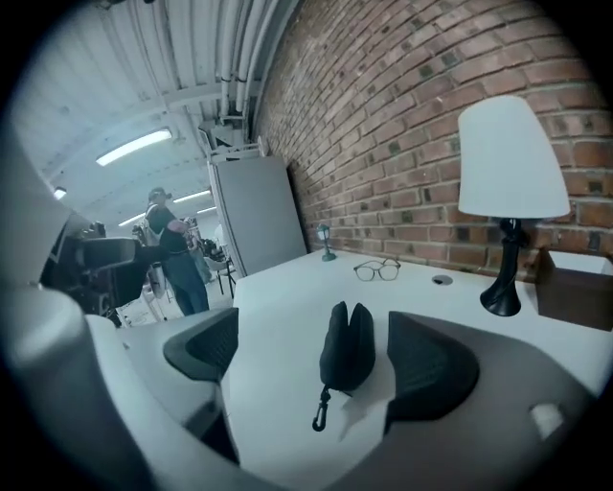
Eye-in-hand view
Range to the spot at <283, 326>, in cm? Around 31.8 cm.
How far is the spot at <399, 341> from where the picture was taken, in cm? Around 6.5 cm.
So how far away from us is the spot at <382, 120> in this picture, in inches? Around 14.7 in.
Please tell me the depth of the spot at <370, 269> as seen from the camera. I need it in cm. Around 50.1 cm.
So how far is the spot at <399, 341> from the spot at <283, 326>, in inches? Around 12.5 in.
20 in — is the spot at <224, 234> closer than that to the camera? No.
